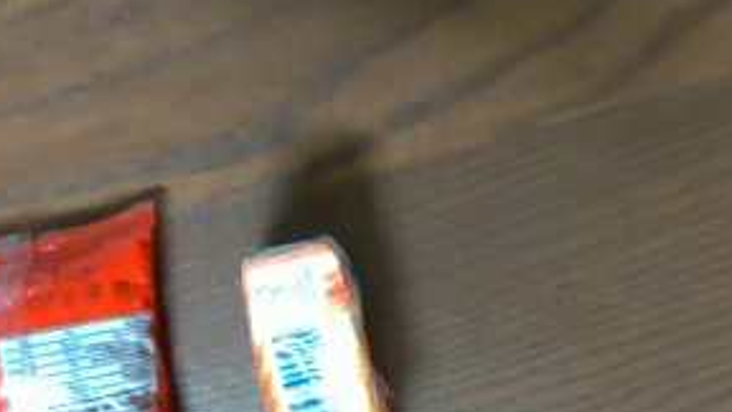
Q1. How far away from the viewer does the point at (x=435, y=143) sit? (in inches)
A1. 10.3

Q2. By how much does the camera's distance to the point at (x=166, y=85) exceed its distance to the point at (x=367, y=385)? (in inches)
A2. 2.0

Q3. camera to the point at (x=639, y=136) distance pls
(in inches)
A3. 10.3

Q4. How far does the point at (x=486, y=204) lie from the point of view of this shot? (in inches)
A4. 10.2

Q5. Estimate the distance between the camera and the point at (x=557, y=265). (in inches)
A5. 10.2

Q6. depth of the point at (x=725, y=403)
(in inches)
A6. 10.2

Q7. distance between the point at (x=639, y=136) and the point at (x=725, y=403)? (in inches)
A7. 3.4

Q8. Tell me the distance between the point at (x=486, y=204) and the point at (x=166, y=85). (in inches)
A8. 4.2

